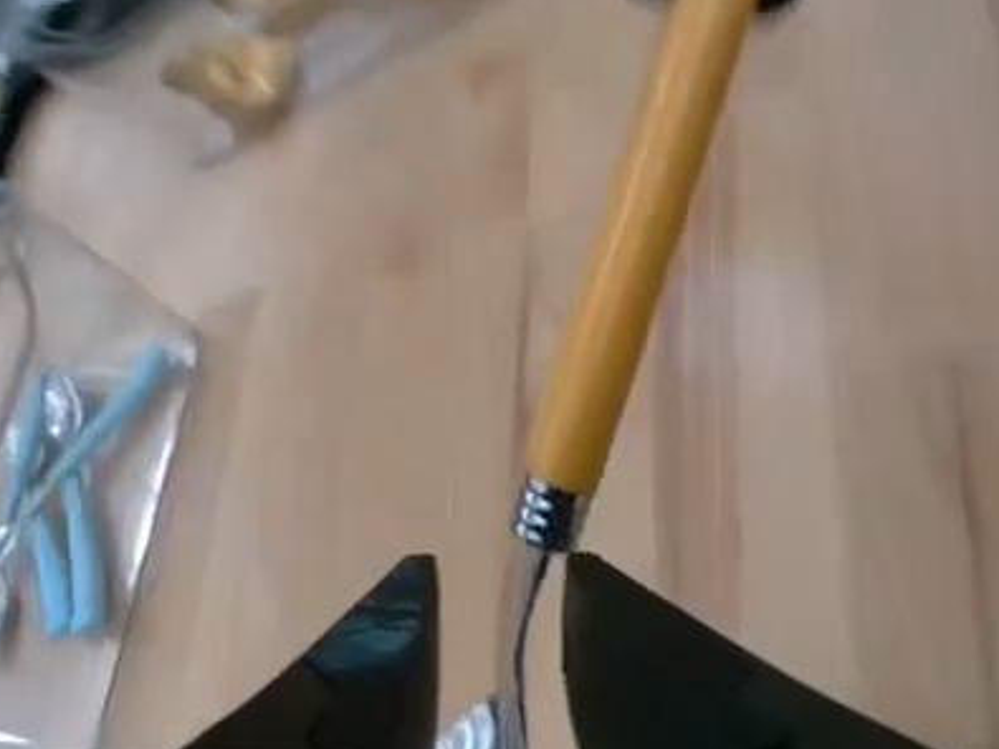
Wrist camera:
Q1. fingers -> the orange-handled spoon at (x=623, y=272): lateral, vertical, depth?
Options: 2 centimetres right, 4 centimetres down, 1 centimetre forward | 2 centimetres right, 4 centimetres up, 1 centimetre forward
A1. 2 centimetres right, 4 centimetres up, 1 centimetre forward

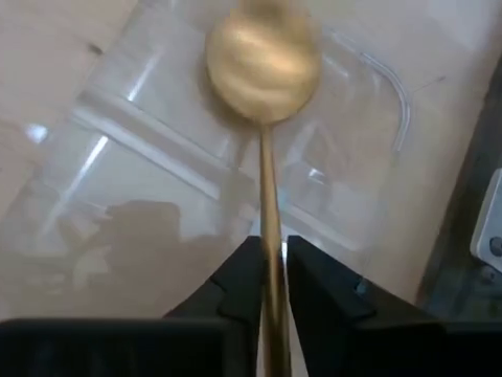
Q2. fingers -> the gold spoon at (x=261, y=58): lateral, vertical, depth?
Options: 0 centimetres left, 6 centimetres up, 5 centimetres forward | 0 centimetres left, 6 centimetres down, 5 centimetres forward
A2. 0 centimetres left, 6 centimetres up, 5 centimetres forward

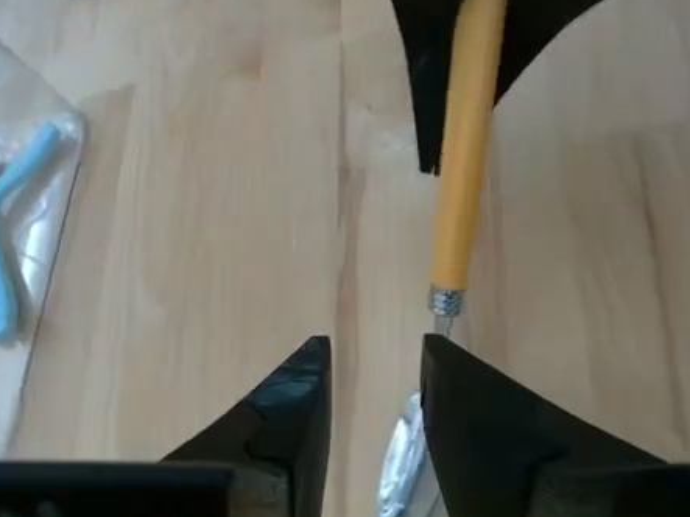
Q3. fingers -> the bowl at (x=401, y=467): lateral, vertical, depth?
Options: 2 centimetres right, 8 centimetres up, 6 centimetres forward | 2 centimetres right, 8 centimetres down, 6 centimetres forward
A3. 2 centimetres right, 8 centimetres down, 6 centimetres forward

